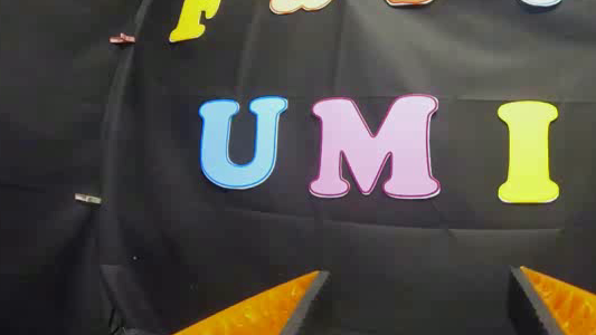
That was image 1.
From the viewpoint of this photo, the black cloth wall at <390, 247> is 84.3cm away.
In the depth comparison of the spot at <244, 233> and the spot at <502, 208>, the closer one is the spot at <502, 208>.
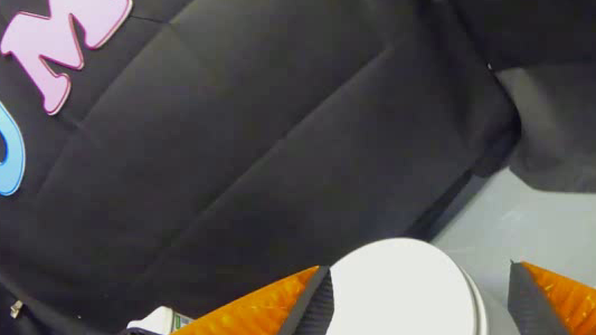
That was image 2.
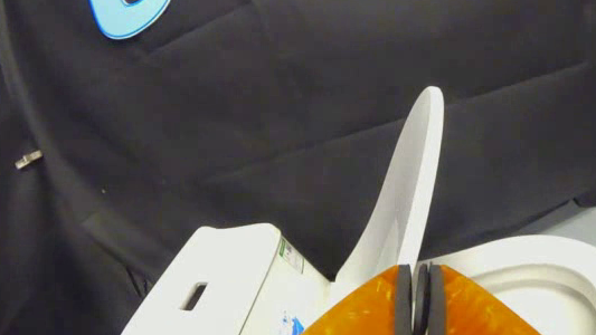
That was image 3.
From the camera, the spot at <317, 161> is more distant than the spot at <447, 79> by 16.9cm.
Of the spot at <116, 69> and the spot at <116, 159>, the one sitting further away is the spot at <116, 159>.
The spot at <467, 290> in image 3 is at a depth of 11.2cm.
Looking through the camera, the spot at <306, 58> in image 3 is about 68.7cm away.
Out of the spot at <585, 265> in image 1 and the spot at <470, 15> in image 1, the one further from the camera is the spot at <470, 15> in image 1.
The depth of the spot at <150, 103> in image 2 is 69.6cm.
